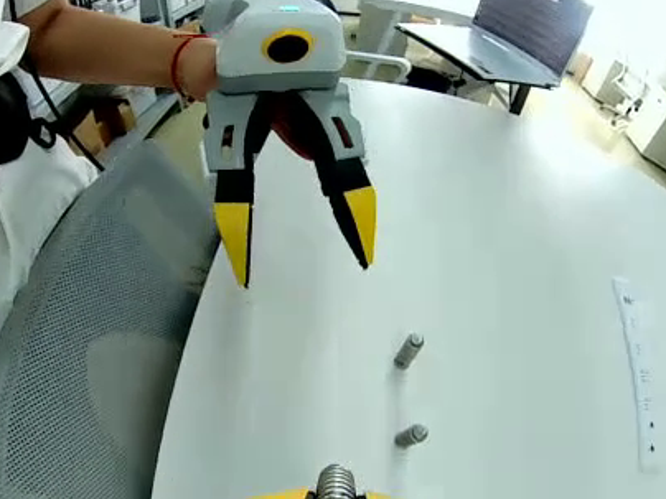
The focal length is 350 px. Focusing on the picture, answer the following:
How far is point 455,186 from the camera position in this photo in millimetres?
500

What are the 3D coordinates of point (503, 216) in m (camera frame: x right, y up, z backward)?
(0.248, 0.059, -0.472)

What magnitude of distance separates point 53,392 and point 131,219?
0.189 metres

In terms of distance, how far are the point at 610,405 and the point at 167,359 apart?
538 mm

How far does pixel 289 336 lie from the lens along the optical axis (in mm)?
340

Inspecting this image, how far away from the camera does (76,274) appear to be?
26.4 centimetres

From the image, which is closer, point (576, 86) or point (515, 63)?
point (515, 63)

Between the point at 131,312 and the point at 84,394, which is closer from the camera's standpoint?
the point at 84,394

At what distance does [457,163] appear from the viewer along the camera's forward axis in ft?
1.768

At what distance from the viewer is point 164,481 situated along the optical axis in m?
0.240

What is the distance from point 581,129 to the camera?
2.452 metres

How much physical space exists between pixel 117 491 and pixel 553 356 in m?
0.489

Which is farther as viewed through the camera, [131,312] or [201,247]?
[201,247]

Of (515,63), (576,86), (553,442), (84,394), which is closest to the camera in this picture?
(84,394)

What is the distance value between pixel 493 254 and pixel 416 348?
0.212 metres

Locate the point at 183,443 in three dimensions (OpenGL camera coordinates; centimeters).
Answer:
(-14.0, -17.3, -26.5)

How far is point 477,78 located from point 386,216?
407 millimetres

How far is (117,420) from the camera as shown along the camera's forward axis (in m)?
0.259

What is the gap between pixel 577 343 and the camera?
0.353m

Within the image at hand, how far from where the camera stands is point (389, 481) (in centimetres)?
25.7

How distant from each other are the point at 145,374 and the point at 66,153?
0.240 meters

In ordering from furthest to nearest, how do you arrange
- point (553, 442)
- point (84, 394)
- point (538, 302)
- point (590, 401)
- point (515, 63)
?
point (515, 63) → point (538, 302) → point (590, 401) → point (553, 442) → point (84, 394)

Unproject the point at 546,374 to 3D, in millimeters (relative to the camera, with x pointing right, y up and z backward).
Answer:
(246, -129, -326)
